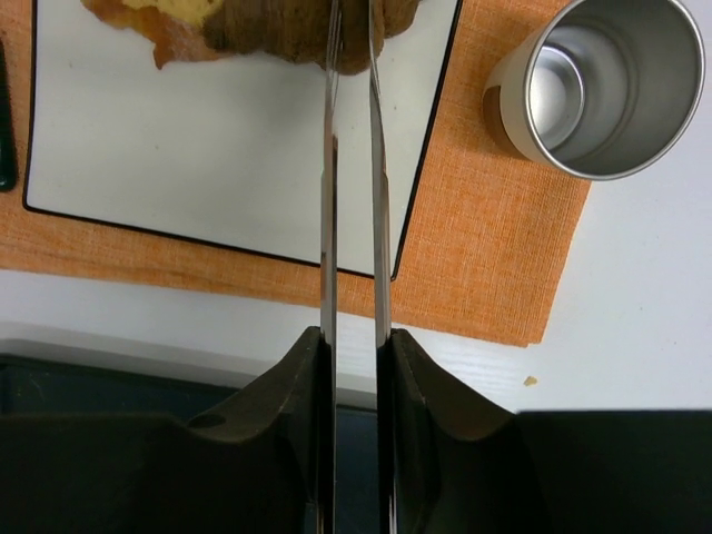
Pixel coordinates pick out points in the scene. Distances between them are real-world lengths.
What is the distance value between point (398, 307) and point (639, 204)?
6.81 inches

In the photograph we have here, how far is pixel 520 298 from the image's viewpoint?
0.286 metres

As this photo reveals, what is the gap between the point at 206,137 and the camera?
248mm

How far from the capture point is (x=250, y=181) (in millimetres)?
255

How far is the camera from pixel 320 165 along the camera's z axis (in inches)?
10.02

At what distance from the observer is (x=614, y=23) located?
19.9 cm

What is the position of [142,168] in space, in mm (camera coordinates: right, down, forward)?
(-126, -59, 248)

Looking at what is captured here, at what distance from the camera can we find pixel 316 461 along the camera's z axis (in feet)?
0.373

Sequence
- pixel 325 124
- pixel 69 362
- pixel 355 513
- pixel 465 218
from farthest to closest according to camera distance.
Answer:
pixel 355 513 → pixel 69 362 → pixel 465 218 → pixel 325 124

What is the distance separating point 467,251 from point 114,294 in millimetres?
234

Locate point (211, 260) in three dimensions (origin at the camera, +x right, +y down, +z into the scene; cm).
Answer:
(-9.2, -0.7, 26.5)

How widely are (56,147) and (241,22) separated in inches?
5.12

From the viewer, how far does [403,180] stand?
0.838ft

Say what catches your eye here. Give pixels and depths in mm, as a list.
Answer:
- steel cup (601,83): 241 mm
- dark brown bread roll (295,28): 191 mm
- white square plate (200,145): 249 mm

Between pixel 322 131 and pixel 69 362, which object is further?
pixel 69 362

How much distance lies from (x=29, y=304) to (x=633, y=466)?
350 mm

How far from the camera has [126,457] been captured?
3.2 cm

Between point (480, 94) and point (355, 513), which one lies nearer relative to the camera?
point (480, 94)
